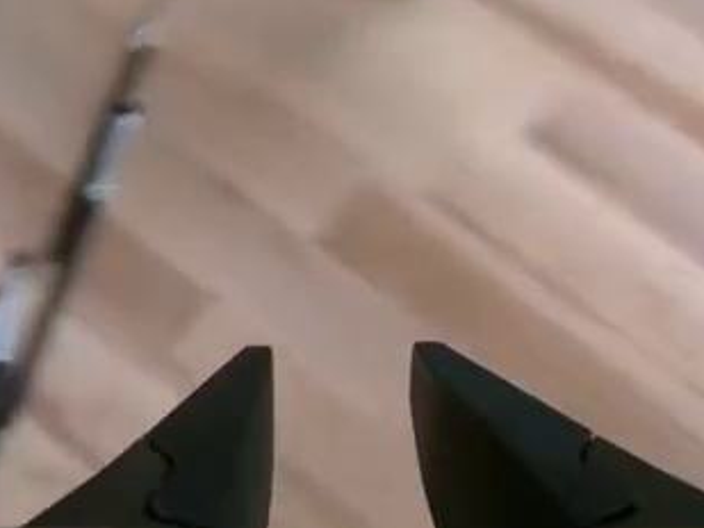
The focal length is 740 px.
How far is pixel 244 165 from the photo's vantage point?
0.322m

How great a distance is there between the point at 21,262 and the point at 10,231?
16mm

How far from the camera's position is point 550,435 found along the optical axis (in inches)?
3.04

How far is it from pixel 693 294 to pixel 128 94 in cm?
25.9

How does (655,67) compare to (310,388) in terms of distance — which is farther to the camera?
(655,67)

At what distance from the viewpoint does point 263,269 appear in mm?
315

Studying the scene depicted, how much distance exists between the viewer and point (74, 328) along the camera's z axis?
306mm

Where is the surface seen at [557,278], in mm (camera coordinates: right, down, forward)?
(85, 6, 320)

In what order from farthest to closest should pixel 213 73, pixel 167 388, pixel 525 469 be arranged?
pixel 213 73 > pixel 167 388 > pixel 525 469

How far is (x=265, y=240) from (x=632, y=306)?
0.156 meters

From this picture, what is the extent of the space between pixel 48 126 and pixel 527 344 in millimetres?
230

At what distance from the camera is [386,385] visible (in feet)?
1.014

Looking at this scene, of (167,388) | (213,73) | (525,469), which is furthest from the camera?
(213,73)

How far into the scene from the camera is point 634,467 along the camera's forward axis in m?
0.071

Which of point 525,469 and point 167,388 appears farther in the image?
point 167,388

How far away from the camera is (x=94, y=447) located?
299 millimetres

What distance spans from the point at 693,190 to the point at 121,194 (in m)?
0.247

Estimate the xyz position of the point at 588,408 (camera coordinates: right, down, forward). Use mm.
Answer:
(95, 59, 312)

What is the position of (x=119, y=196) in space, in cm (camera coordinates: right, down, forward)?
(-10.3, -3.0, 31.7)

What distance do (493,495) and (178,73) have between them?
289mm

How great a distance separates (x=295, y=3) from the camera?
1.102 ft

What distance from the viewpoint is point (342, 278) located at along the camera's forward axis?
1.035 feet
